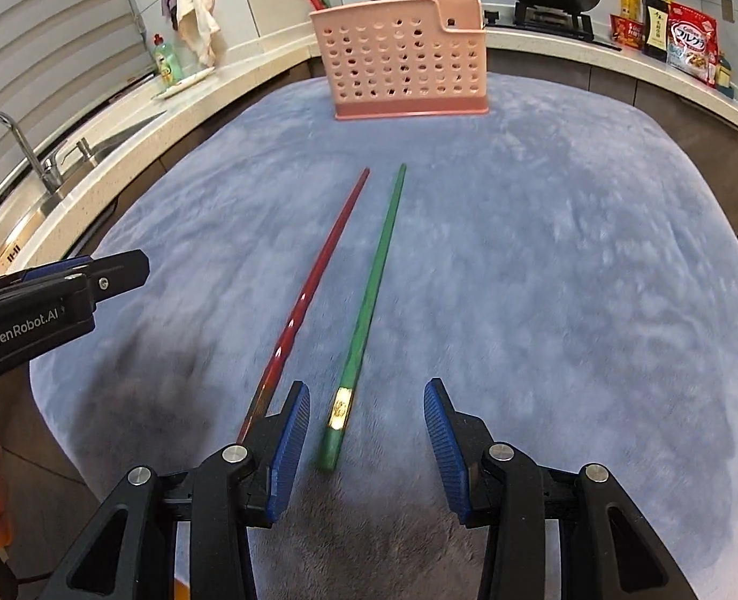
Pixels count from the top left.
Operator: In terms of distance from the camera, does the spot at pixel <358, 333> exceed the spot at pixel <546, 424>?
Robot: Yes.
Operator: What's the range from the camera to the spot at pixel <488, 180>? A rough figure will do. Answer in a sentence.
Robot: It's about 24 cm away.
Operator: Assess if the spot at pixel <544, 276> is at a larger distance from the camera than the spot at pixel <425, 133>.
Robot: No.
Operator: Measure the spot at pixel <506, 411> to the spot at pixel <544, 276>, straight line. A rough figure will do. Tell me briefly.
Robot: Best guess: 9 cm.
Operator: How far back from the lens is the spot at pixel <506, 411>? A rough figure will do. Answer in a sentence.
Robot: I'd say 14 cm.
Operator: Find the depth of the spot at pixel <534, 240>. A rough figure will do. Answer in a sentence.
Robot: The camera is 20 cm from the spot at pixel <534, 240>.
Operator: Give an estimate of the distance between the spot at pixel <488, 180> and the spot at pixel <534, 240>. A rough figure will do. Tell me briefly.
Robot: approx 7 cm
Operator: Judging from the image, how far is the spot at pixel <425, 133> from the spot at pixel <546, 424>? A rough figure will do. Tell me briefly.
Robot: About 29 cm.
